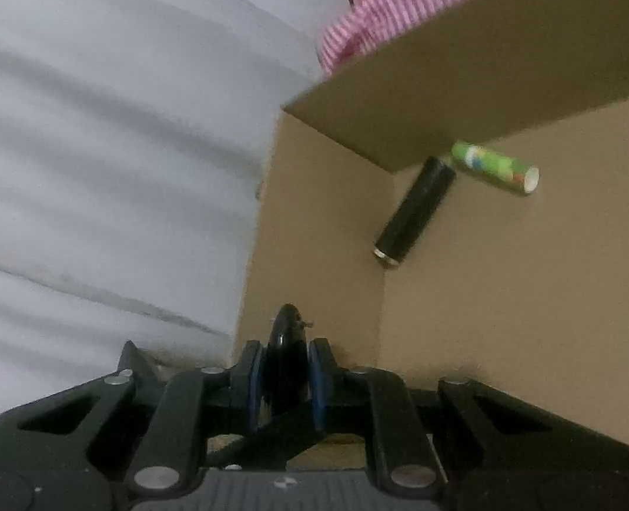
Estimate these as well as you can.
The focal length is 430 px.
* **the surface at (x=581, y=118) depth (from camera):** 9 in
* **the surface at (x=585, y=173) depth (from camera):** 8 in
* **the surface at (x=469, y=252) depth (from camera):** 11 in
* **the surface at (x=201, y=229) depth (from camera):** 48 in
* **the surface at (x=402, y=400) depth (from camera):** 3 in
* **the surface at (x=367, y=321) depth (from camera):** 12 in
